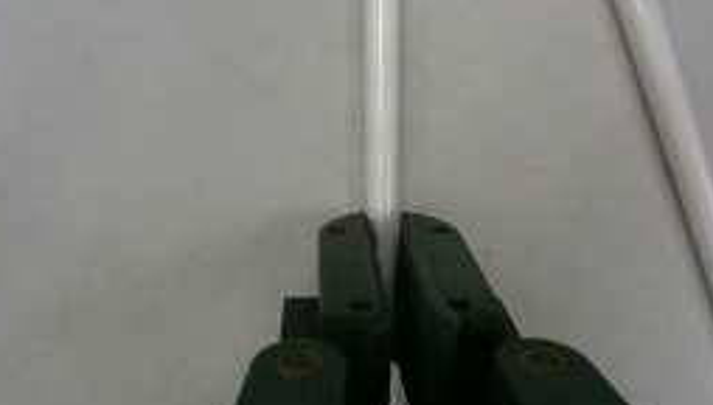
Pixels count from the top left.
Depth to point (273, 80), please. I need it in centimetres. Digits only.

11.1

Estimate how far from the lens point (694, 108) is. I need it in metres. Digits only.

0.119

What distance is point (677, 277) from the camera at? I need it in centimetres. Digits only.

11.8

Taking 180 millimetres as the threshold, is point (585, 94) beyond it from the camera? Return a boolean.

false

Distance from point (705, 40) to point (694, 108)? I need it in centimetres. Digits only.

1.3

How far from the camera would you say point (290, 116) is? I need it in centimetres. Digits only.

11.1

